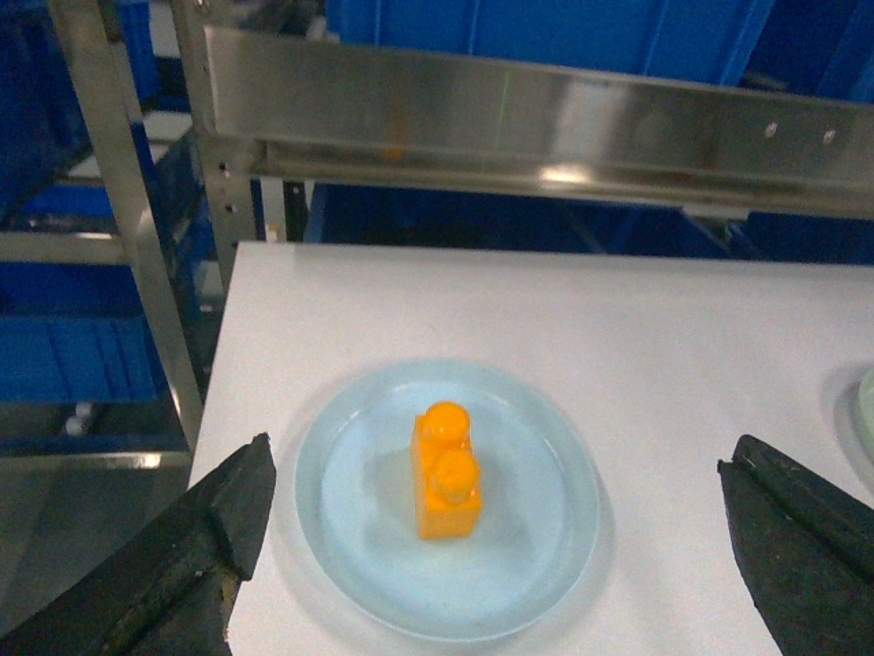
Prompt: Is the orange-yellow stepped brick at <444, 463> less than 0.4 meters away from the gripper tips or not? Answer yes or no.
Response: yes

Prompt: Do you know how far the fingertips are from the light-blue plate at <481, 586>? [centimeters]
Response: The fingertips are 23.0 centimeters from the light-blue plate at <481, 586>.

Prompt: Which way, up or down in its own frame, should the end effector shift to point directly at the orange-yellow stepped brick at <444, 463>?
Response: For pointing at the orange-yellow stepped brick at <444, 463>, the required vertical shift in the end effector's frame is down.

